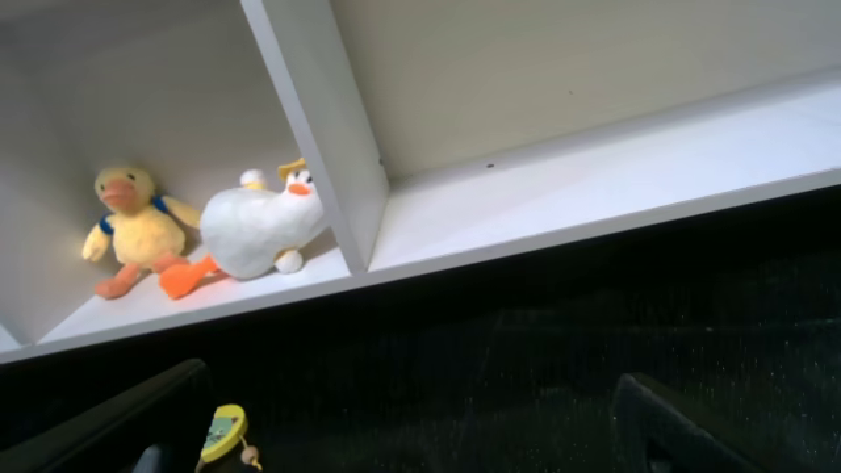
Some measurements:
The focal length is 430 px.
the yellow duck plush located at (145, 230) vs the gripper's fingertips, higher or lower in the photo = higher
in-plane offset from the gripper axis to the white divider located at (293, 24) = 0.087 m left; 0.066 m up
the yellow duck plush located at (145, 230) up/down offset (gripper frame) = 0.120 m down
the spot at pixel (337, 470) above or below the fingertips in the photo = below
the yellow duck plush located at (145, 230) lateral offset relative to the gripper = 0.279 m left
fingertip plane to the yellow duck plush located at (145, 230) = 0.302 m
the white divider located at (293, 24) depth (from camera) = 0.283 m
